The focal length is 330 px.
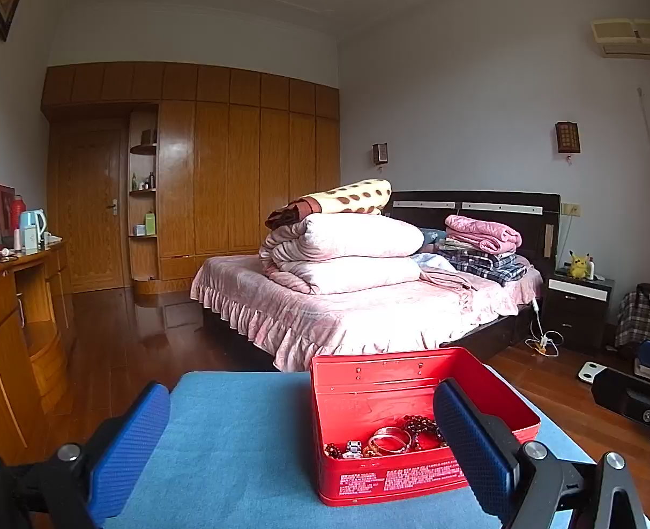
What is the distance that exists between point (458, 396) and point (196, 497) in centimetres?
30.8

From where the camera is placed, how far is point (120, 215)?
3219 mm

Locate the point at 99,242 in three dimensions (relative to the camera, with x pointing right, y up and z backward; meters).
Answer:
(-2.544, 0.293, -3.113)

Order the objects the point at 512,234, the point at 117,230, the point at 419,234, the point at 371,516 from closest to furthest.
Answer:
1. the point at 371,516
2. the point at 419,234
3. the point at 512,234
4. the point at 117,230

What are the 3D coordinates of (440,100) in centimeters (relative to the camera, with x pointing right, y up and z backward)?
(117.2, 165.0, -287.7)

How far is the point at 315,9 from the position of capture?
3172 mm

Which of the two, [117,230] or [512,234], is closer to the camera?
[512,234]

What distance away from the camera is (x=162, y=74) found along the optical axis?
2.808 meters

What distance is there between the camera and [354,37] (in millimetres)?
3705

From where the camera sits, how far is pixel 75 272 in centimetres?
297.3

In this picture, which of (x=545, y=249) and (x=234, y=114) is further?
(x=234, y=114)

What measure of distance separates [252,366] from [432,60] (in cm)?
331.1

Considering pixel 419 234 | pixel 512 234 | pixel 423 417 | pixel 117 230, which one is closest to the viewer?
pixel 423 417

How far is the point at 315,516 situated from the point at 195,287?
2.371 meters

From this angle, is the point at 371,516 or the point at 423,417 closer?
the point at 371,516

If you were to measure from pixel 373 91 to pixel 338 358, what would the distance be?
152.62 inches

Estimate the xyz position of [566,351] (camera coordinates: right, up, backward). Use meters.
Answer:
(1.648, -0.543, -1.725)

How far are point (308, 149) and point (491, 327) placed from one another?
3.123 meters

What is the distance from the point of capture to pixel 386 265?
1.473 m

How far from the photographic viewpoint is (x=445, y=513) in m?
0.238

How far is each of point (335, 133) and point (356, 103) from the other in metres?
0.504

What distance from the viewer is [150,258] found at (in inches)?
126.96

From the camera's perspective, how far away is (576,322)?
169.4cm
